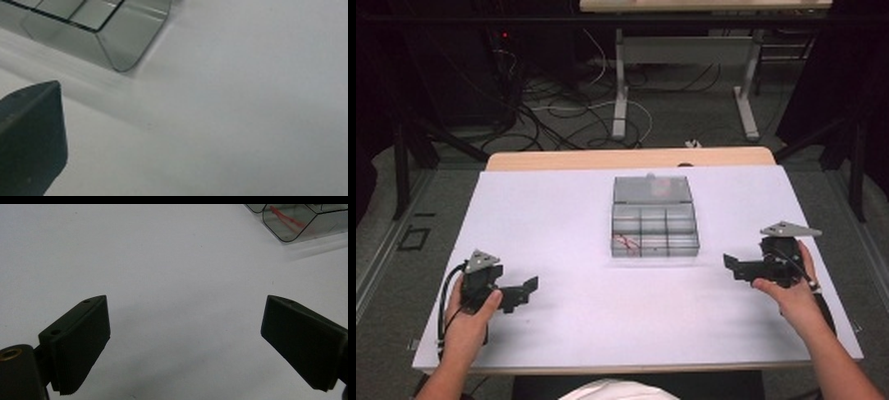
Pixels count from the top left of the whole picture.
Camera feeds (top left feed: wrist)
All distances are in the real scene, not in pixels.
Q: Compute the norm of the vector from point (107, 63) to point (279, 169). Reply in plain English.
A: The straight-line distance between point (107, 63) and point (279, 169) is 10.4 cm.
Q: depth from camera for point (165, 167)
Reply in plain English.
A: The depth of point (165, 167) is 17.0 cm.
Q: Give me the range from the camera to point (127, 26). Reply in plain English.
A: The distance from the camera to point (127, 26) is 17.8 cm.
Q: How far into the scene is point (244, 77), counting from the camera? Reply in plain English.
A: Point (244, 77) lies at roughly 18.8 cm from the camera.
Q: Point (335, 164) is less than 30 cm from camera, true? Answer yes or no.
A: yes
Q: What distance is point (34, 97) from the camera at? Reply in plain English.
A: The camera is separated from point (34, 97) by 7.9 cm.
